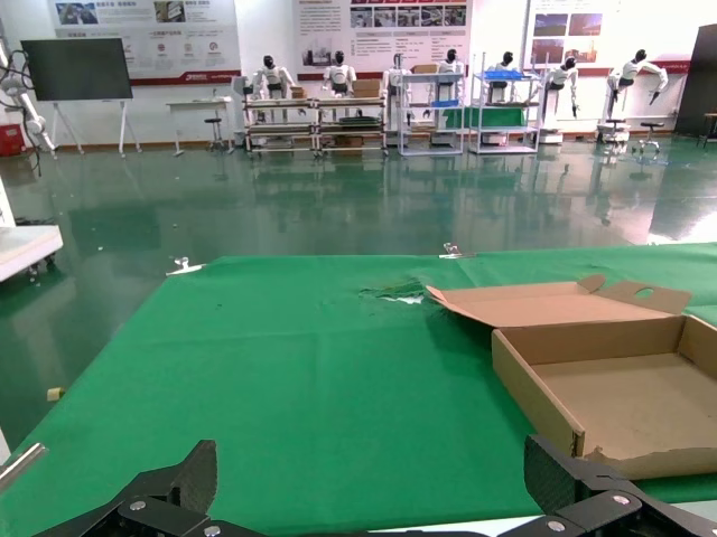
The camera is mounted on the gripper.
- how far away is the surface at 689,283 from the surface at 679,222
[metres] Round it. Reply in plain English.
- Just about 3.1 m.
- how far away is the surface at 670,344 from the surface at 338,207
[metres] Round it. Reply in plain English.
- Just about 3.3 m.
- how far away is the surface at 148,20 from the surface at 279,46
[metres] Round it. Reply in plain English.
- Just about 1.6 m.
- In terms of depth, which comes first from the camera: the surface at 338,207 or the surface at 670,344? Reply in plain English.
- The surface at 670,344 is nearer the lens.
- The surface at 679,222 is less than 7 m from camera, true? Answer yes or no.
- yes
- Quick one: how much further out is the surface at 148,20 than the surface at 689,283 in metres? Round it. Reply in plain English.
- It's 4.7 m deeper.
- Please tell me the depth of the surface at 279,46 as seen from the camera. [metres] Round it. Reply in plain English.
- Its depth is about 5.7 m.
- Estimate the distance between the camera and the surface at 149,279. [metres] Round it. Reply in plain English.
- Looks like 2.6 m.
